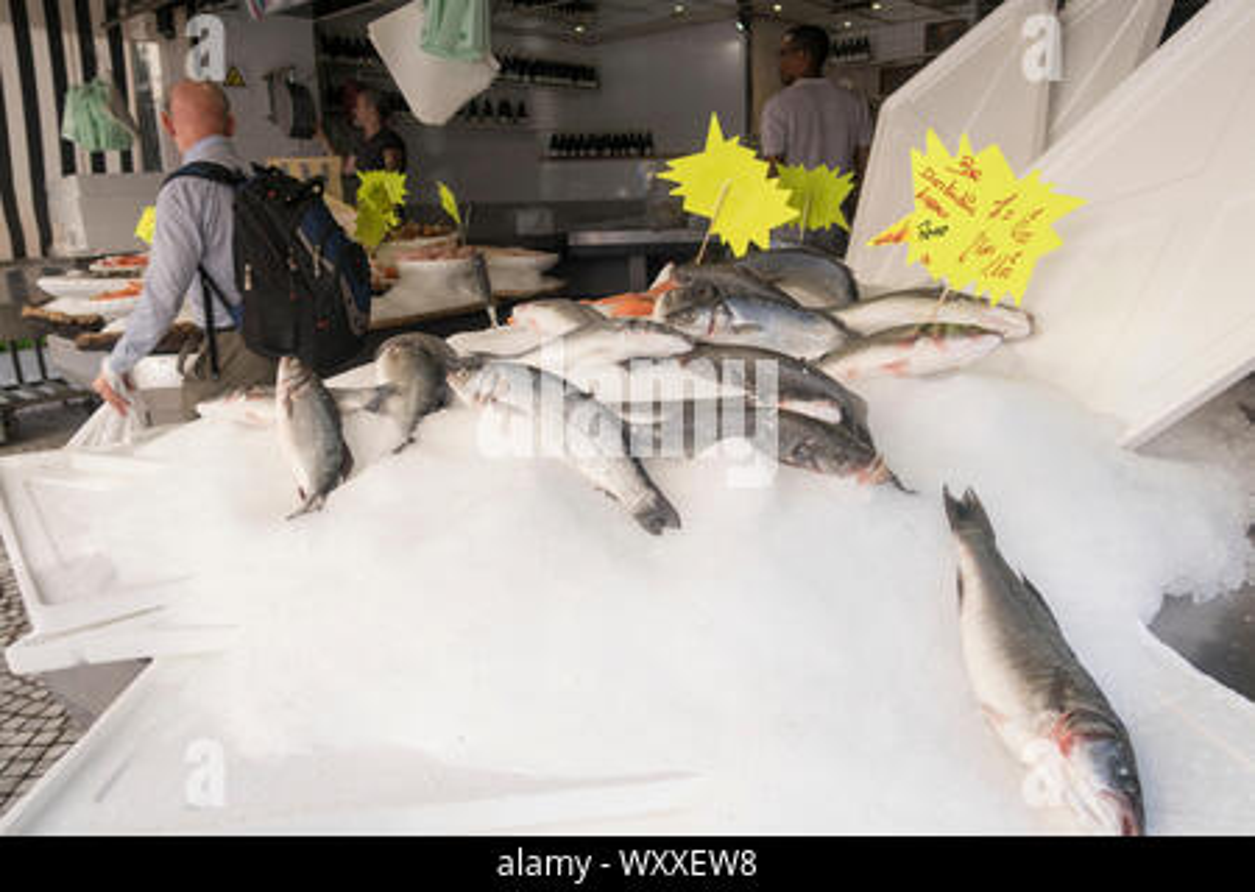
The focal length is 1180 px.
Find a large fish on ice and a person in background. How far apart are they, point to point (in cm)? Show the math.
Large fish on ice: pixel (1038, 684), depth: about 127.6 cm
Person in background: pixel (191, 255), depth: about 262.0 cm
Difference in the image plane: about 157.2 cm
Depth difference = 262.0 - 127.6 = 134.4 cm
Total distance = sqrt(difference in the image plane^2 + depth difference^2) = sqrt(157.2^2 + 134.4^2) = 206.8 cm
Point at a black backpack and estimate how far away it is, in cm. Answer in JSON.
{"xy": [288, 271], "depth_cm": 266.8}
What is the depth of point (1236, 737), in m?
1.296
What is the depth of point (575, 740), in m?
1.312
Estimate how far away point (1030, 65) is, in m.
2.129
